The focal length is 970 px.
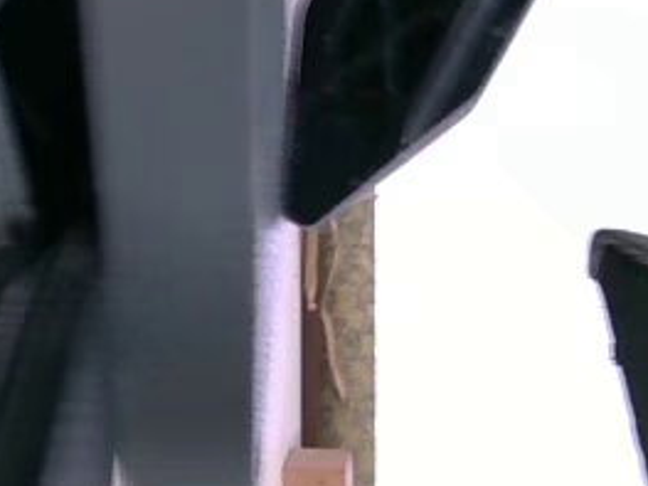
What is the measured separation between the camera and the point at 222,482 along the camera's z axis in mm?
97

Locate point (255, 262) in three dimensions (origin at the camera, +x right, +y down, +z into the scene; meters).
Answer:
(-0.006, 0.002, 0.086)

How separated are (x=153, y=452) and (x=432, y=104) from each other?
0.060m

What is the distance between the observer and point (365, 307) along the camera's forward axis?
0.595 metres

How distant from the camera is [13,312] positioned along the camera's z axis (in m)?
0.074

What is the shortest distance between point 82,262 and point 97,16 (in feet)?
0.070

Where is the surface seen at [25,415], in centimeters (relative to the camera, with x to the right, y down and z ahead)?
(-2.0, 1.2, 6.4)

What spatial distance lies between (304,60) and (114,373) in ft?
0.212

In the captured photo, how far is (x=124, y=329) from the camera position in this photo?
8.6 centimetres

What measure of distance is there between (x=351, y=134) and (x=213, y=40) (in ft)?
0.196

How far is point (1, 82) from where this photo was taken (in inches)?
3.18

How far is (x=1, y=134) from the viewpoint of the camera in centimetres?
7.7

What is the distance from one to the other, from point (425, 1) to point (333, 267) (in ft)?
1.537

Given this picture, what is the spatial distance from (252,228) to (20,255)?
0.020 metres

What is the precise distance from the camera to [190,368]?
3.54 inches

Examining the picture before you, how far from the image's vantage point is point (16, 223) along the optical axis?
0.081 meters

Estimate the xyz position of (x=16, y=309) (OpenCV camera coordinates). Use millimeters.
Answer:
(-24, 5, 75)

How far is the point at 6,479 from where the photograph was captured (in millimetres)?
60
